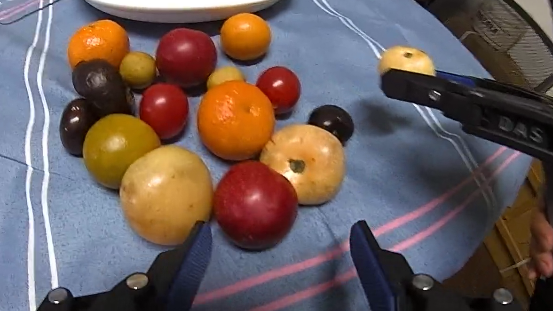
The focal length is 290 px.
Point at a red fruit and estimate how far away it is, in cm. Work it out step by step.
Location: (256, 203)
Edge pixels: (218, 184), (290, 229)
Size in the image = √((290 - 218)² + (229 - 184)²) = 85 px
Actual size ≈ 3.7 cm
Depth = focal length × actual size / size in the image = 290 × 3.7 / 85 = 12.6 cm
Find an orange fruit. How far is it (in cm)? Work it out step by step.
Location: (234, 114)
Edge pixels: (197, 120), (274, 120)
Size in the image = 274 - 197 = 77 px
Actual size ≈ 4.2 cm
Depth = focal length × actual size / size in the image = 290 × 4.2 / 77 = 15.8 cm
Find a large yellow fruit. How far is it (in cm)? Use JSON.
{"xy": [167, 188], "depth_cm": 11.0}
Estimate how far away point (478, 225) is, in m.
0.179
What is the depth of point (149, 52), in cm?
20.0
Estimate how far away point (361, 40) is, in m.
0.274
